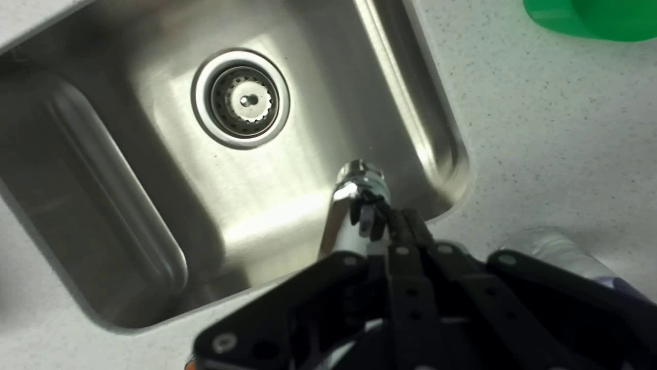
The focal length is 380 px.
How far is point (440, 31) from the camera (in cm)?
27.0
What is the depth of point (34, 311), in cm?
36.6
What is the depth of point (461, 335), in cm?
9.1
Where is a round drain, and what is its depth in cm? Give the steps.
Pixel: (240, 94)
Edges: (218, 54), (263, 143)
Size in pixels = √((263 - 218)² + (143 - 54)²) = 100 px
True size ≈ 11.4 cm
Distance from the camera = focal length · true size / size in pixels = 380 · 11.4 / 100 = 43.3 cm
